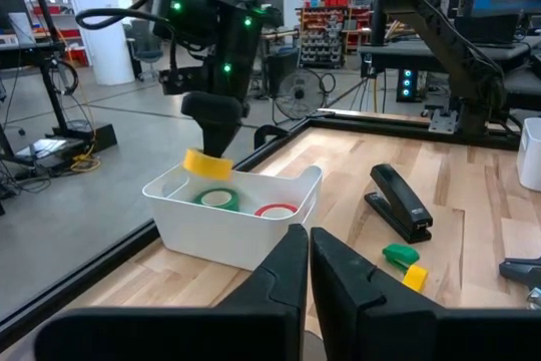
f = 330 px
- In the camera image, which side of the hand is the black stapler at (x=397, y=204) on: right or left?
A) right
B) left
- A
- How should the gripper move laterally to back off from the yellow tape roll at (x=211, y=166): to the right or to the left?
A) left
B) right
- B
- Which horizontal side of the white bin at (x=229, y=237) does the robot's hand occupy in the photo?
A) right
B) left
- A
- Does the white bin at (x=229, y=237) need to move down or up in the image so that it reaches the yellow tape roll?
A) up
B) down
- A
